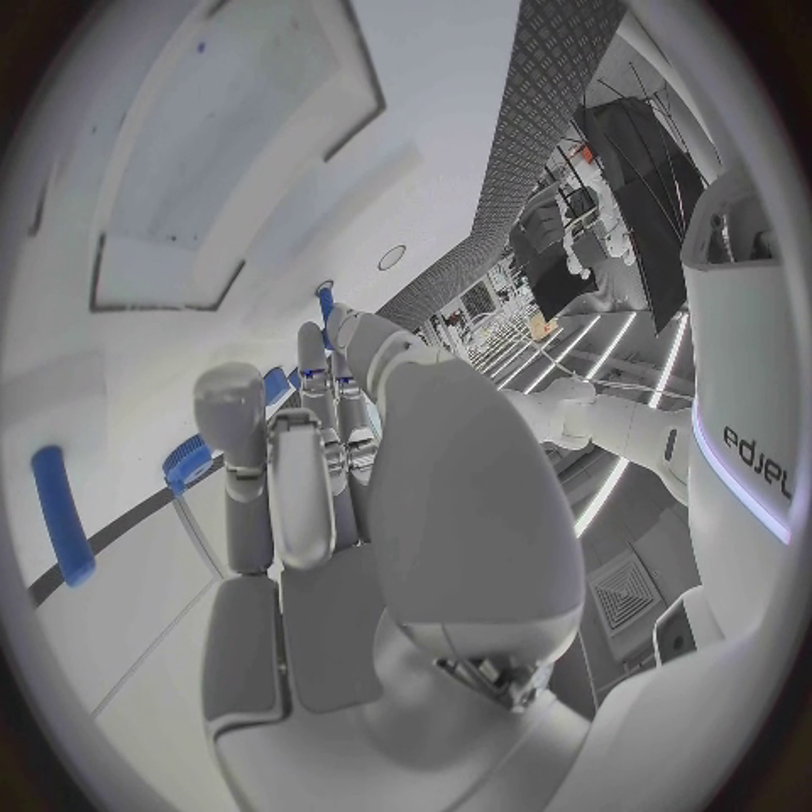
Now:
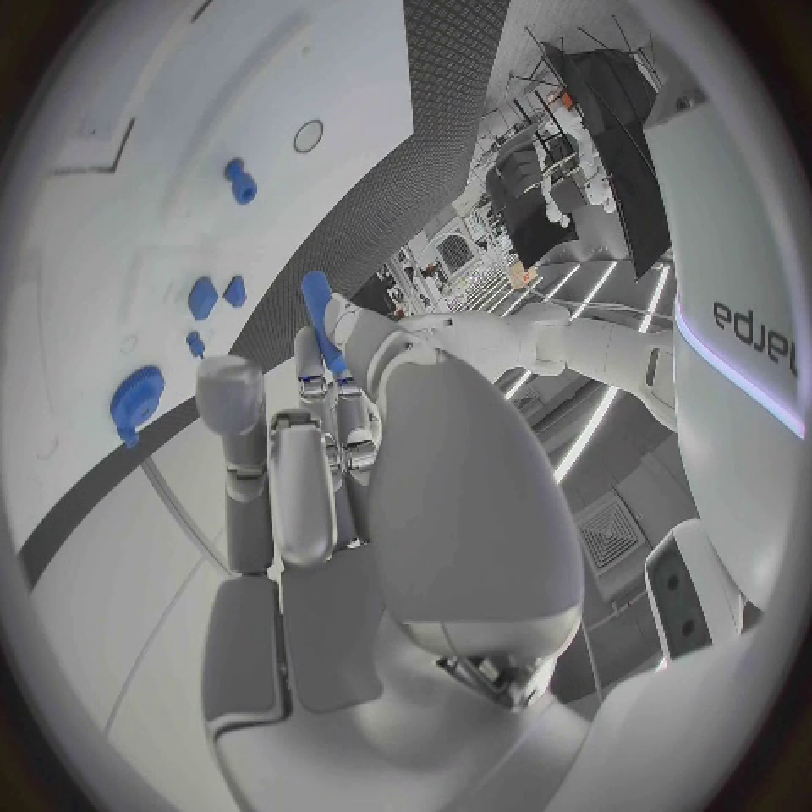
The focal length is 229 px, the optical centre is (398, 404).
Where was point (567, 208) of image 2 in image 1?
[588, 262]
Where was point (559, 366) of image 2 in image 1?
[583, 440]
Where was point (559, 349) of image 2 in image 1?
[584, 425]
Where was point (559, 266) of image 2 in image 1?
[579, 317]
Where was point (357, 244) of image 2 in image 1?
[402, 319]
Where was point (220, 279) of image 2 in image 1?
[289, 368]
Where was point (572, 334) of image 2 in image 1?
[597, 412]
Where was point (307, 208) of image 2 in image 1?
[373, 306]
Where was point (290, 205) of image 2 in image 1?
[361, 307]
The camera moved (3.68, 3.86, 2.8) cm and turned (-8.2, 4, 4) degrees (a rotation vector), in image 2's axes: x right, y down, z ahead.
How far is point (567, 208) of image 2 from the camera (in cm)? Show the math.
In image 1: (588, 262)
Lens distortion: too large to triangulate
Depth ≈ 161.1 cm
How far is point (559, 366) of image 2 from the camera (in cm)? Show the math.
In image 1: (583, 440)
Lens distortion: too large to triangulate
Depth ≈ 38.0 cm
